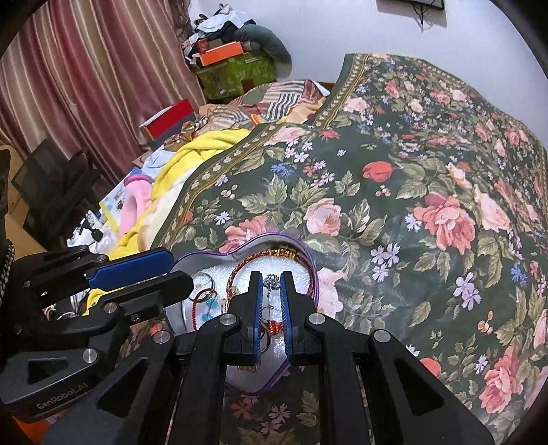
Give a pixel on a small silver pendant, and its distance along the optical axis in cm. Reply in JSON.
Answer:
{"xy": [271, 281], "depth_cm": 12.7}

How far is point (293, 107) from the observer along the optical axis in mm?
745

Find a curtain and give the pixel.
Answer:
[68,86]

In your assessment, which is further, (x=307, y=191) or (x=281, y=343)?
(x=307, y=191)

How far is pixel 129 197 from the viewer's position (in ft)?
1.656

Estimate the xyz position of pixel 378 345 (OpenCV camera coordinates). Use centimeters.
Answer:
(3.9, 4.2, 5.9)

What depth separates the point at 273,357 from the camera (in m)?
0.096

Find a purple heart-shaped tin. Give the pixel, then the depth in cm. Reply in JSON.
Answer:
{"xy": [310, 264], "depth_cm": 12.9}

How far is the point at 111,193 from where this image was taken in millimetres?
693

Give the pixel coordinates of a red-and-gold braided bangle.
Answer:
[239, 270]

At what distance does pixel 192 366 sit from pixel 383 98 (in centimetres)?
53.4

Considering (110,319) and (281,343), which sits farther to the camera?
(281,343)

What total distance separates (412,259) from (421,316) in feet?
0.135

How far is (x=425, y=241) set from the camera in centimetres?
11.9

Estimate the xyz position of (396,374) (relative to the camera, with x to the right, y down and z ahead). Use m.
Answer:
(0.040, 0.046, 0.045)

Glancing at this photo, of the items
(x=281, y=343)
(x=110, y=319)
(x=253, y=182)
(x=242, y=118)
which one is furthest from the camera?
(x=242, y=118)

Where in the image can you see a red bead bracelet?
(199, 298)

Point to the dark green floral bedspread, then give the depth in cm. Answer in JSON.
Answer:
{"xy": [411, 171], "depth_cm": 15.2}

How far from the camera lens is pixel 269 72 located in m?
1.296

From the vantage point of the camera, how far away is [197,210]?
206mm

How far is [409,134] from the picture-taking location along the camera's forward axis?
323mm

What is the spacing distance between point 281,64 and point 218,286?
1733mm

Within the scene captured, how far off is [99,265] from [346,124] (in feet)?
1.381
